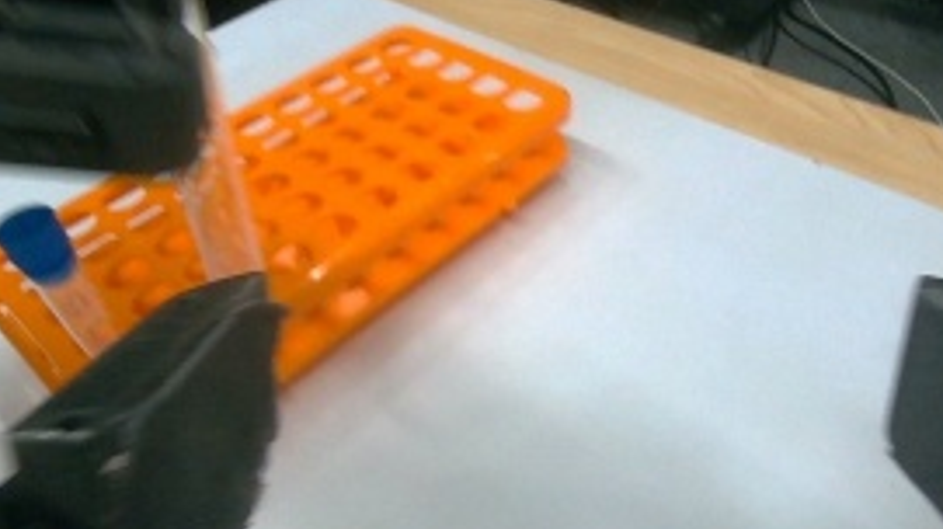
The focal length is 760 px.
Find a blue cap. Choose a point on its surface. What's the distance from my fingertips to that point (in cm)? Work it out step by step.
Where the fingertips would meet: pixel (566, 318), depth ≈ 11.2 cm
Blue cap: pixel (29, 231), depth ≈ 20.2 cm
Forward = object depth - fingertip depth = 20.2 - 11.2 = 9.0 cm
Right of the fingertips ≈ -13.7 cm
Down from the fingertips ≈ -1.8 cm
Straight-line distance = sqrt(forward^2 + right^2 + down^2) = sqrt(9.0^2 + (-13.7)^2 + (-1.8)^2) = 16.5 cm
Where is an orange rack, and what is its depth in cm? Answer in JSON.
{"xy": [401, 144], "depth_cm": 33.3}
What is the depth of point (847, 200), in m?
0.357
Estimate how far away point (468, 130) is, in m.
0.336
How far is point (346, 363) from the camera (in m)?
0.310
